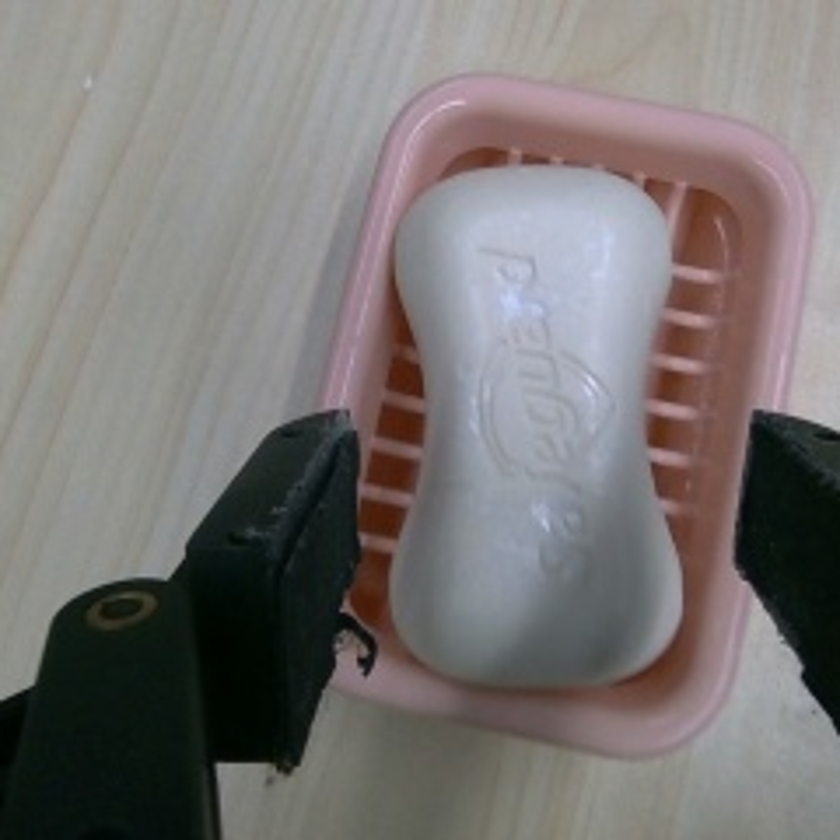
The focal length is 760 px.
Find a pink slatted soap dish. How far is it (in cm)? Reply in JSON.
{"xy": [771, 225], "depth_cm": 14.5}
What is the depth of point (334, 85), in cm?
18.3
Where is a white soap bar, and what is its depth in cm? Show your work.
Pixel: (537, 435)
Endpoints: (535, 169), (535, 687)
Size in the image = 687 - 169 = 518 px
True size ≈ 8.9 cm
Depth = focal length · true size / size in the image = 760 · 8.9 / 518 = 13.1 cm
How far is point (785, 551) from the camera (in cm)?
9.0
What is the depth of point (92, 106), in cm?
18.4
